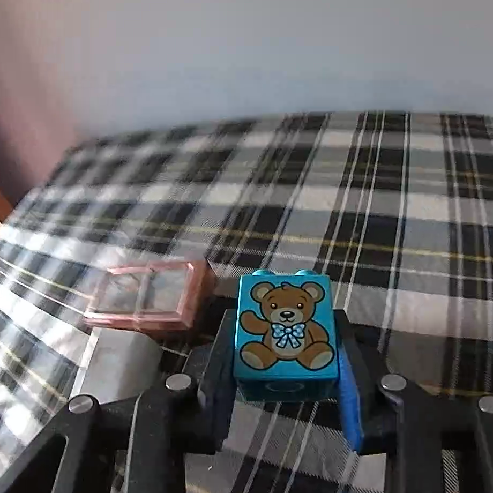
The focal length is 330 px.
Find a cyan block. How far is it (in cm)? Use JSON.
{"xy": [285, 338], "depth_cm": 10.4}
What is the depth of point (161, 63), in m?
0.29
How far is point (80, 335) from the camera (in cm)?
17.3
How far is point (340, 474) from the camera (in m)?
0.10
